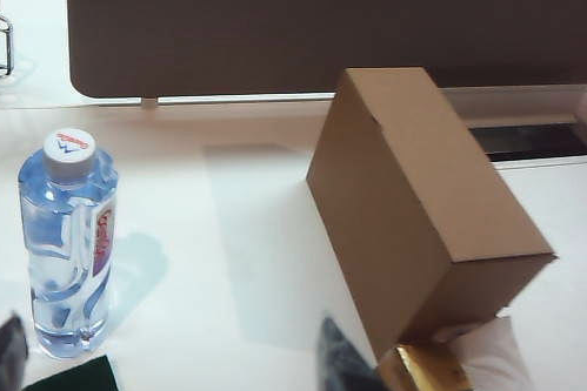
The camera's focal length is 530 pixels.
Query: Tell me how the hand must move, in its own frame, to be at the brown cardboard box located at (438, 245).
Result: 6.7 inches to the right; 7.8 inches down; 9.7 inches forward
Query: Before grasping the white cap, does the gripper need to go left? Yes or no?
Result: Yes
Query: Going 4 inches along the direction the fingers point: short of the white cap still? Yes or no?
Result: Yes
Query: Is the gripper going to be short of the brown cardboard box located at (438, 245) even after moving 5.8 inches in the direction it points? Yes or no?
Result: Yes
